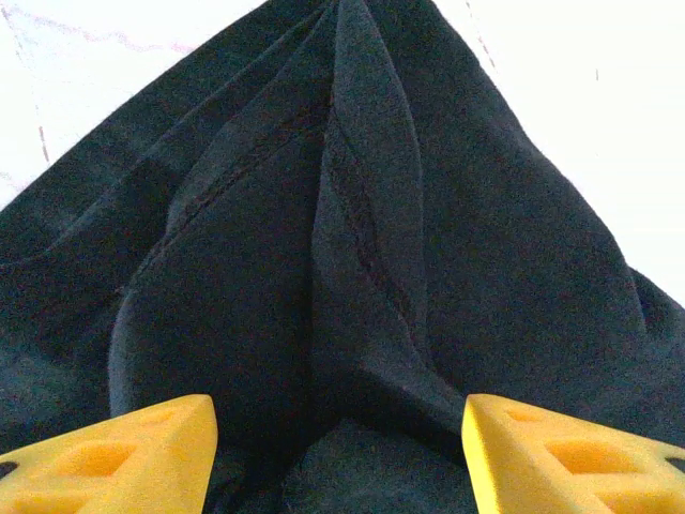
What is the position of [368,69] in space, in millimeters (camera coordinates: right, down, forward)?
(9, -53, 117)

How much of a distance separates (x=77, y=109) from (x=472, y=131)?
0.12m

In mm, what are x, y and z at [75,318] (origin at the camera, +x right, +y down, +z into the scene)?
(-77, 18, 123)

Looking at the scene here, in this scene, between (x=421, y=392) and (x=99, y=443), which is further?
(x=421, y=392)

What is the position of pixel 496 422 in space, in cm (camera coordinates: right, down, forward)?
(2.9, 3.0, 7.6)

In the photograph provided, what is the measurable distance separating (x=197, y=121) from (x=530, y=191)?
0.11 metres

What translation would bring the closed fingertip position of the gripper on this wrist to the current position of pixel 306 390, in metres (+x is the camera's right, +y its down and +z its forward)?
(-0.010, 0.005, 0.034)

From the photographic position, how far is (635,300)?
14.3cm

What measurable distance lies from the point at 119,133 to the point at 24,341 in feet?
0.22

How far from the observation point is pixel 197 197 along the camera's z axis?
117 millimetres

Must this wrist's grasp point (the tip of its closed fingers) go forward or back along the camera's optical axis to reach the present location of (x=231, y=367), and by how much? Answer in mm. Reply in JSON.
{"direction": "forward", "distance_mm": 28}

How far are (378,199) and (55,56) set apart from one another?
10.0cm

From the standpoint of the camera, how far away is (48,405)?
12.3 cm

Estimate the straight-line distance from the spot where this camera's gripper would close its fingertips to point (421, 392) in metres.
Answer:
0.04

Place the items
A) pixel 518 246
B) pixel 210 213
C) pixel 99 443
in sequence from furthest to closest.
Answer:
pixel 518 246 > pixel 210 213 > pixel 99 443

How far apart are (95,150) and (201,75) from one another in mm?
38

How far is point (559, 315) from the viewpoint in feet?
0.46

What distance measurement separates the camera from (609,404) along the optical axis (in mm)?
146

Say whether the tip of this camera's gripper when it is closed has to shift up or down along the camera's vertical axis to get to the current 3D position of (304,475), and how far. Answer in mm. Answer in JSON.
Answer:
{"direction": "down", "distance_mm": 30}

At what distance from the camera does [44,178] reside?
12.0 cm

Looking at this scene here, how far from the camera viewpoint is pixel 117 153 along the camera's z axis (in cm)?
12.2

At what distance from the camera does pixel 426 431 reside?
0.418ft

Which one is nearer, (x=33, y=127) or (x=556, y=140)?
(x=33, y=127)

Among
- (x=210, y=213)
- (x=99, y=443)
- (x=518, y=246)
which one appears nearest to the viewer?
(x=99, y=443)

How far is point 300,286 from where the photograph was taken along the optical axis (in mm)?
123

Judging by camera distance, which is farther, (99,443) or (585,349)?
(585,349)

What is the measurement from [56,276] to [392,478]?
11.4cm
